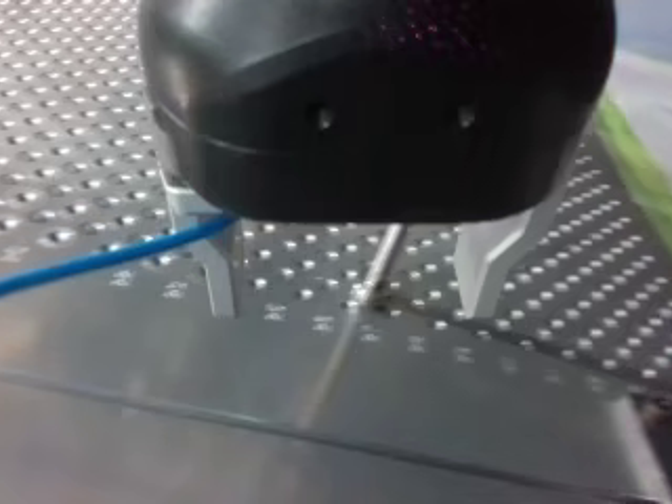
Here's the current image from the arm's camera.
depth from camera for the thin upright post located at 385,257 -> 10.3 inches
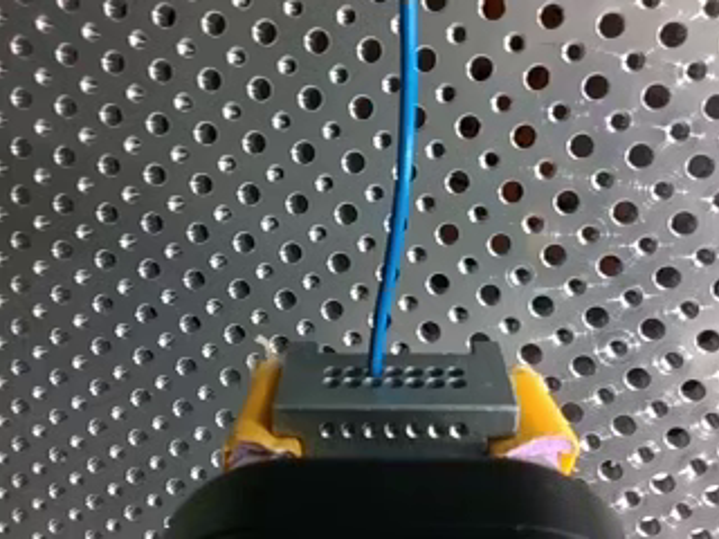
depth from camera for the surface at 652,412 -> 10.0 inches
